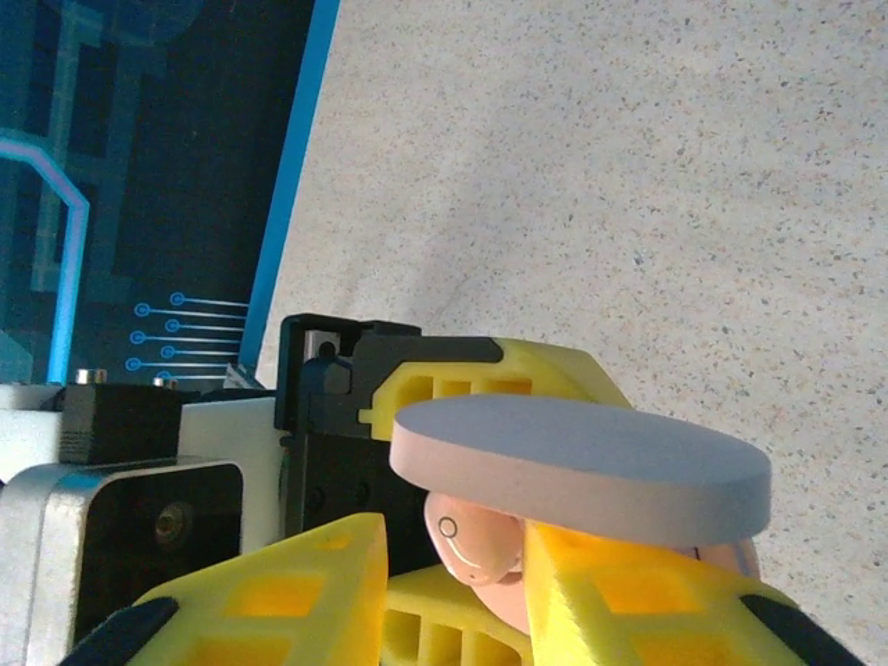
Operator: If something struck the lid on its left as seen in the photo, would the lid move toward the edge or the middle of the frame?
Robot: The edge
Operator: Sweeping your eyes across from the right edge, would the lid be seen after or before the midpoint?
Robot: Before
